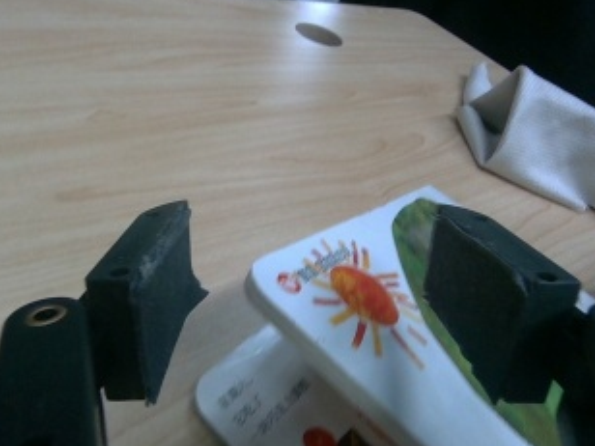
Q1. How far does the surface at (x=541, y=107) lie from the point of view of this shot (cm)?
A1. 31.0 cm

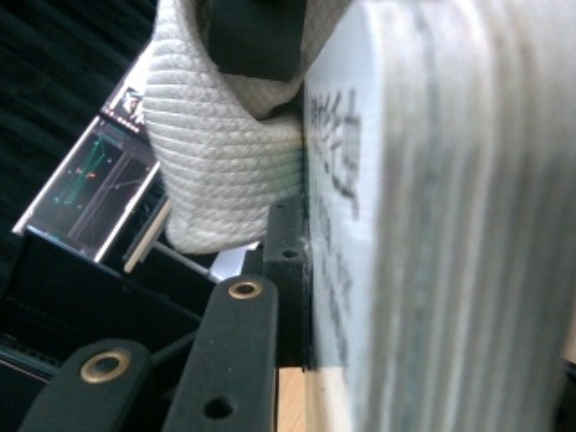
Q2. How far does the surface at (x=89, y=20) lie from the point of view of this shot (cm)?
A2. 197.8 cm

